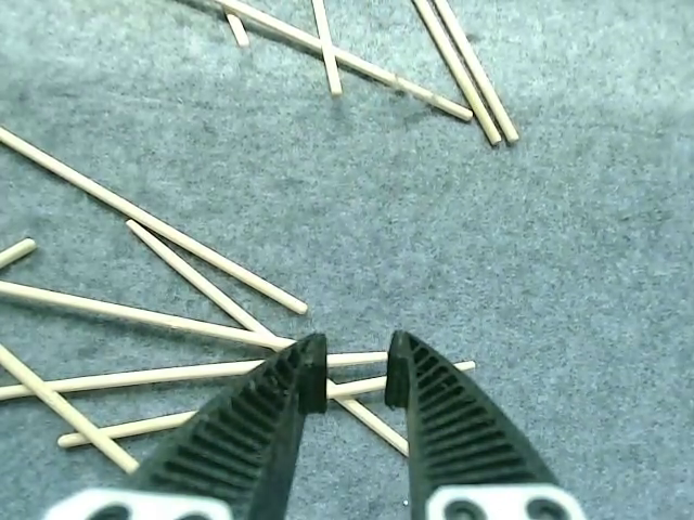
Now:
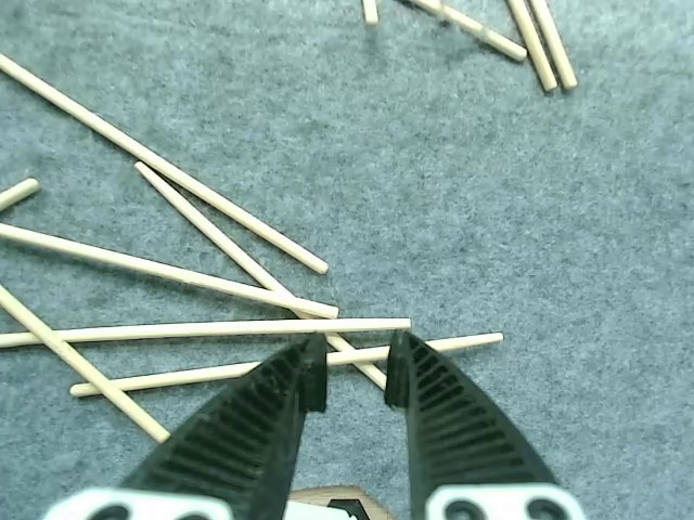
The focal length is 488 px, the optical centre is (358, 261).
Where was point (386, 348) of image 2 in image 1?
[366, 381]
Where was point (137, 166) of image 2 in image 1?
[128, 224]
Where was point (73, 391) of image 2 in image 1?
[60, 442]
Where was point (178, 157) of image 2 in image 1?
[166, 214]
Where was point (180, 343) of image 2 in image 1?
[167, 389]
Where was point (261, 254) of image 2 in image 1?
[245, 299]
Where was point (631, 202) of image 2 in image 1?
[579, 236]
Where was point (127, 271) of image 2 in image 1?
[117, 321]
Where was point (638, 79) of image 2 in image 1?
[571, 132]
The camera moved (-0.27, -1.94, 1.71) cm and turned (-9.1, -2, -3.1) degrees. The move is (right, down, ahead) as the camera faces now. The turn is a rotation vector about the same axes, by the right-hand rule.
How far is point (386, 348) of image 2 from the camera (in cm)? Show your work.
Match in image 1: (366, 381)
Lens distortion: small
Without the rotation = (366, 381) rotated by (9.1, 2, 3.1) degrees = (378, 302)
Parallax in y = 302 − 348 = -46 px
Pixels from centre = 302 − 261 = 41 px
Depth = (focal length × move down − pixels from centre × move ahead) / parallax = (488 × (-1.94) − 41 × 1.71) / (-46) = (-946.72 − 70.11) / (-46) = -1016.83 / (-46) = 22.1 cm
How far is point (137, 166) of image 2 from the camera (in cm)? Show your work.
Match in image 1: (128, 224)
Lens distortion: small
Without the rotation = (128, 224) rotated by (9.1, 2, 3.1) degrees = (147, 133)
Parallax in y = 133 − 166 = -33 px
Pixels from centre = 133 − 261 = -128 px
Depth = (focal length × move down − pixels from centre × move ahead) / parallax = (488 × (-1.94) − (-128) × 1.71) / (-33) = (-946.72 − (-218.88)) / (-33) = -727.84 / (-33) = 22.1 cm
